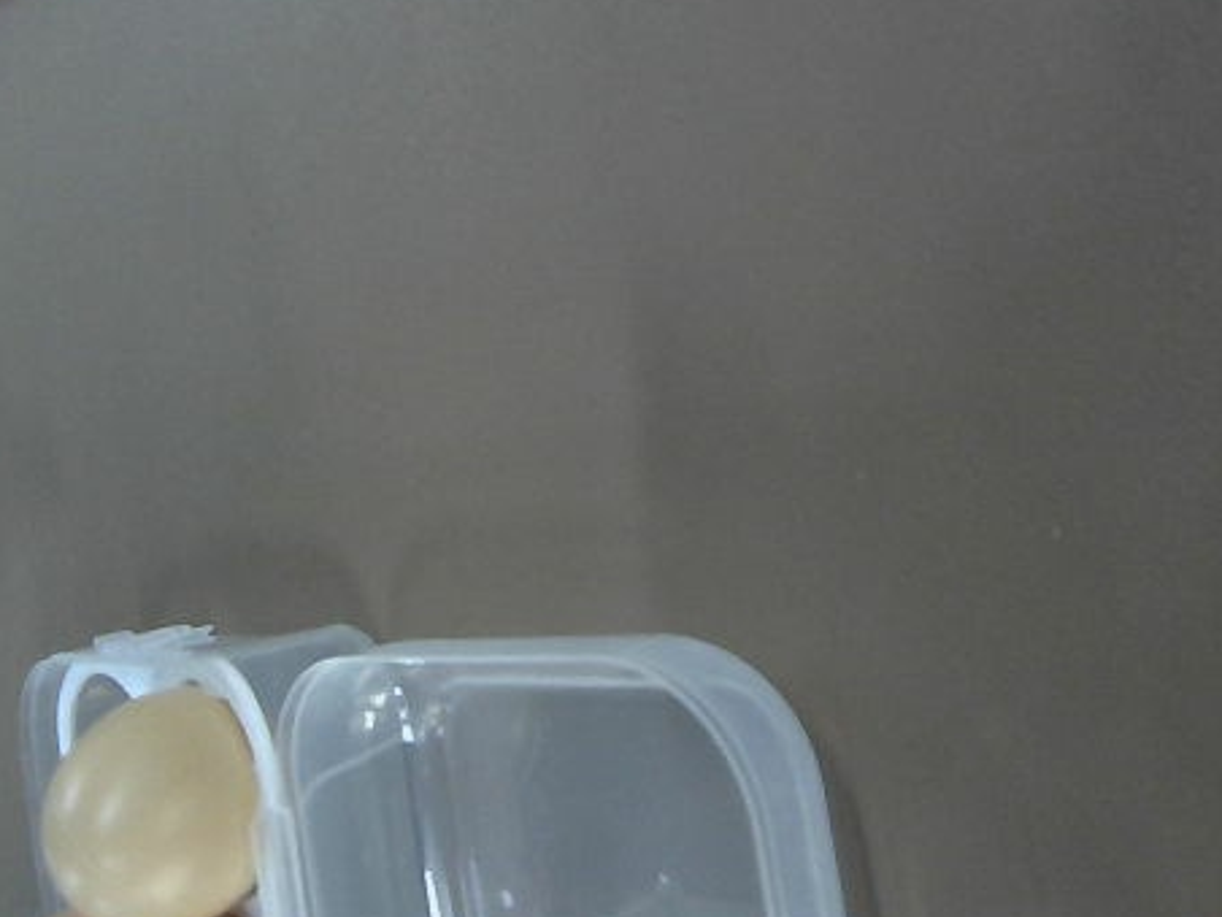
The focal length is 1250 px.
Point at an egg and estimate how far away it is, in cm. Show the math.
Position in the image: (152, 796)
Opposite edges: (44, 811), (255, 811)
Apparent span = 255 − 44 = 211 px
Physical span ≈ 3.8 cm
Distance = focal length × physical span ÷ apparent span = 1250 × 3.8 ÷ 211 = 22.5 cm
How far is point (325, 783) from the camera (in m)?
0.225
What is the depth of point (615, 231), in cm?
20.6
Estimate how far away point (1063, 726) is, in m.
0.160
